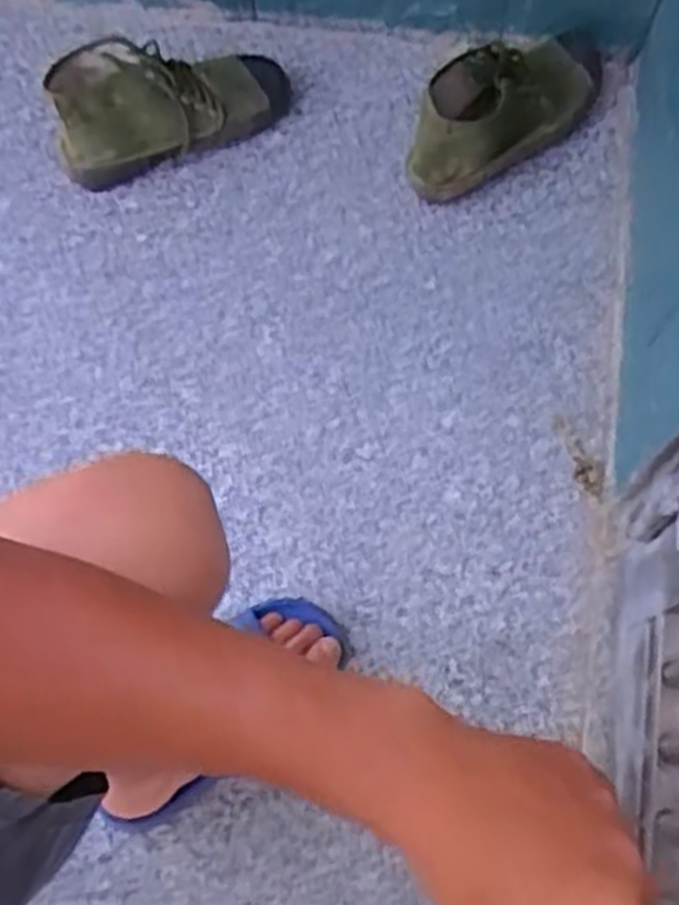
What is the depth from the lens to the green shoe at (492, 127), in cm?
98.5
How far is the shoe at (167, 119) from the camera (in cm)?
98.2
